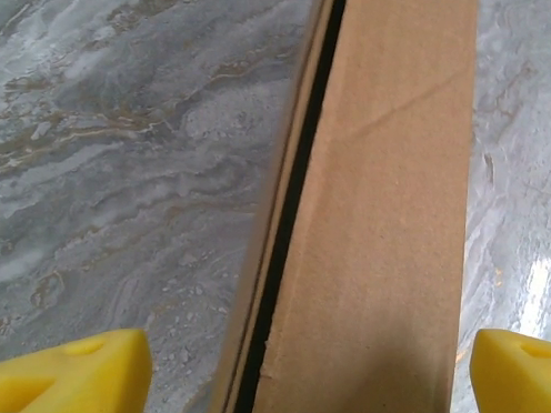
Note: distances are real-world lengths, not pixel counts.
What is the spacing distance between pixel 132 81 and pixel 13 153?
0.095m

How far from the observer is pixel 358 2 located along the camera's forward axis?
138 millimetres

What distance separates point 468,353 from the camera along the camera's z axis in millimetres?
261

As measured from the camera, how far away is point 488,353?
0.084 metres

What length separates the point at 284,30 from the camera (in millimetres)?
351

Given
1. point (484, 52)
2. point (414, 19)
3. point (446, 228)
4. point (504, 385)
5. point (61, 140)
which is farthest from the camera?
point (484, 52)

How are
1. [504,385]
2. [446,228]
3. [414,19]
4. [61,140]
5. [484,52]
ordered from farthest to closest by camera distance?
1. [484,52]
2. [61,140]
3. [414,19]
4. [446,228]
5. [504,385]

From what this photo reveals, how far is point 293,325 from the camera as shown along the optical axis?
0.332 feet

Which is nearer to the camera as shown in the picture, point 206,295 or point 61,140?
point 206,295

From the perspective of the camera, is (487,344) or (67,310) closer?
(487,344)

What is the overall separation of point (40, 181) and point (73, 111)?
0.057 meters

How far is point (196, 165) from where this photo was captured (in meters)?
0.305

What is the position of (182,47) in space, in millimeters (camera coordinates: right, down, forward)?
(-72, -125, 342)

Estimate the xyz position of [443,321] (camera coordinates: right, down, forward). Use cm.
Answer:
(4.2, 2.9, 10.6)

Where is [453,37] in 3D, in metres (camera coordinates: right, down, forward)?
(0.060, -0.057, 0.141)

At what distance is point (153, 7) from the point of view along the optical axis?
35.7 centimetres

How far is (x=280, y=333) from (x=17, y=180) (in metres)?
0.267

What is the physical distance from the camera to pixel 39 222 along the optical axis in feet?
0.948

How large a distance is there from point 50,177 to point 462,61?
26.9cm

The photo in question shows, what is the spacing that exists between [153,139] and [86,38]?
0.109 metres

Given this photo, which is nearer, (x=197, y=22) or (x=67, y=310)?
(x=67, y=310)

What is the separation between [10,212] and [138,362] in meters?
0.247

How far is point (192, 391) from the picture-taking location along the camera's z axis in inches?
9.98
